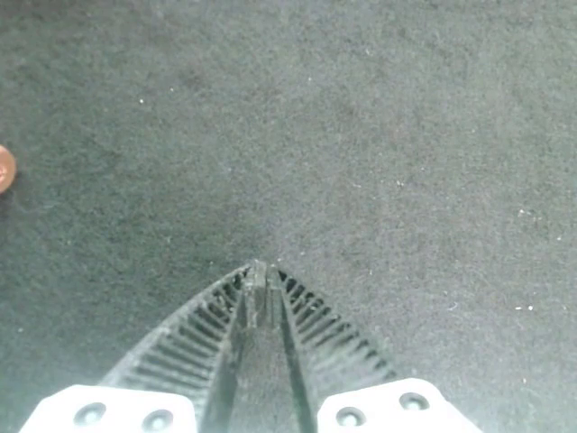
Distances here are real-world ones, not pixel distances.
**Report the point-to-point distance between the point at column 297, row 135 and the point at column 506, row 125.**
7.7 cm.

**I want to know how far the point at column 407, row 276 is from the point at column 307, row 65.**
8.2 cm.

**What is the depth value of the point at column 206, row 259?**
13.5 cm.

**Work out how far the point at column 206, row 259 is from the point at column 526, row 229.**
11.4 cm.

